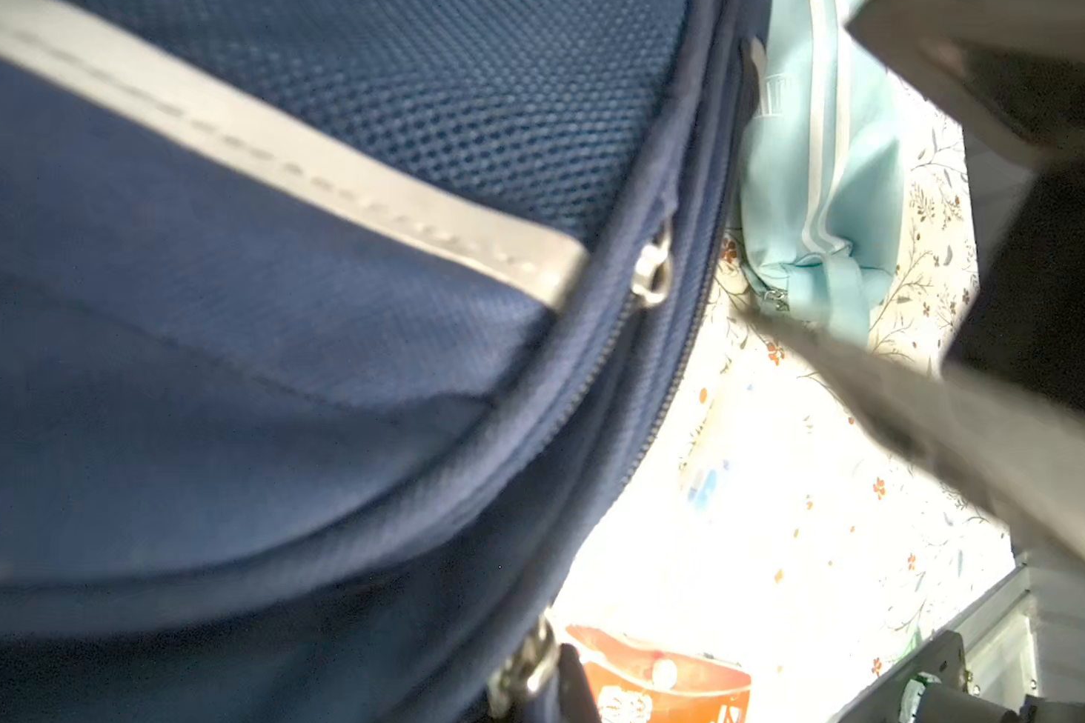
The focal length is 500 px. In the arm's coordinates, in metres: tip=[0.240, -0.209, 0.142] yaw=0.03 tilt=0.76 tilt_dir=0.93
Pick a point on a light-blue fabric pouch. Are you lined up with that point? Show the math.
Light-blue fabric pouch: pixel (825, 173)
Where the gripper would land if lowered vertically: (368, 551)
Error right in the image ≈ 0.249 m
Error up in the image ≈ 0.191 m
Image right, in the arm's axes = (cos(yaw), sin(yaw)) = (cos(0.03), sin(0.03)) = (1.000, 0.030)
Image up, in the arm's axes = (-sin(yaw), cos(yaw)) = (-0.030, 1.000)
Move = error right · image right + error up · image up = 0.249 · (1.000, 0.030) + 0.191 · (-0.030, 1.000) = (0.243, 0.198) m
Target = tip + move = (0.240, -0.209) + (0.243, 0.198) = (0.483, -0.011) m
Distance to move = √(0.243² + 0.198²) = 0.313 m
Lined up (within 0.02 m)? 0.313 ≥ 0.02, so no
